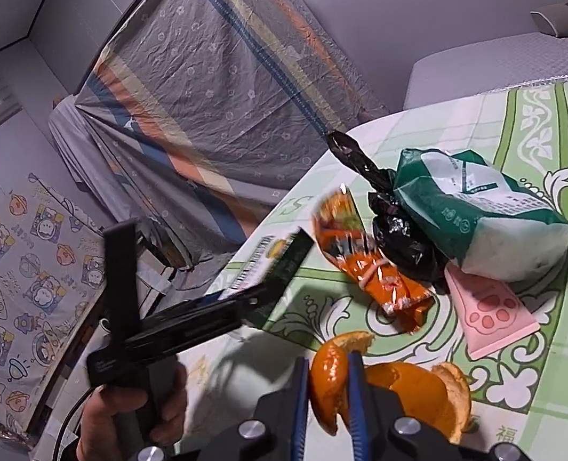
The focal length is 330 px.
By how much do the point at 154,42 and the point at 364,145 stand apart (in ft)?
4.842

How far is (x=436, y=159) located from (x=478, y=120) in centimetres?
23.8

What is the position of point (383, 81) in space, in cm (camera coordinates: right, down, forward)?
(54.7, -90.0, 173.7)

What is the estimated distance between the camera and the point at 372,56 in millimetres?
1660

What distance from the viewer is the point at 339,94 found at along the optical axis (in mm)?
1373

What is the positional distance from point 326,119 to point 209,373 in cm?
134.1

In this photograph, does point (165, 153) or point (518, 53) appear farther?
point (165, 153)

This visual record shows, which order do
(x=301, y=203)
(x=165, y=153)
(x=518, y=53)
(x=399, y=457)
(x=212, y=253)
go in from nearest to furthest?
(x=399, y=457)
(x=301, y=203)
(x=518, y=53)
(x=165, y=153)
(x=212, y=253)

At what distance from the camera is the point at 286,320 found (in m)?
0.336

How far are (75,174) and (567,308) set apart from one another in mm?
3021

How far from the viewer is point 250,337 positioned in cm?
35.1

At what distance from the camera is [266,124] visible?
158.2 centimetres

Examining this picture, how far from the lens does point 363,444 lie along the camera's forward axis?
0.206 feet

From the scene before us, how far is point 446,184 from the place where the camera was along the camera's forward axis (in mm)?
255

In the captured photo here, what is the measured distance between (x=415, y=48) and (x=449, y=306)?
1.804 meters

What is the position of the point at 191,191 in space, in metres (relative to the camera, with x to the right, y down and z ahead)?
(-0.591, -0.264, 2.044)

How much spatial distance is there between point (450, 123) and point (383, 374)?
0.470 metres

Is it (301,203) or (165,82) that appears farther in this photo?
(165,82)

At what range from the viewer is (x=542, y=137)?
0.294 metres

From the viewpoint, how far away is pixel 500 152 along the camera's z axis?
1.078 feet

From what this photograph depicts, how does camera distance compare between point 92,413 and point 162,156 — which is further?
point 162,156

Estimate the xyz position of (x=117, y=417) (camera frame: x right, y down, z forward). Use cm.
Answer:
(-13.8, 13.8, 20.4)

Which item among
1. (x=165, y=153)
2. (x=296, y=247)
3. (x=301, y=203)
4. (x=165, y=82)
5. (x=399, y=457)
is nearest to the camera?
(x=399, y=457)
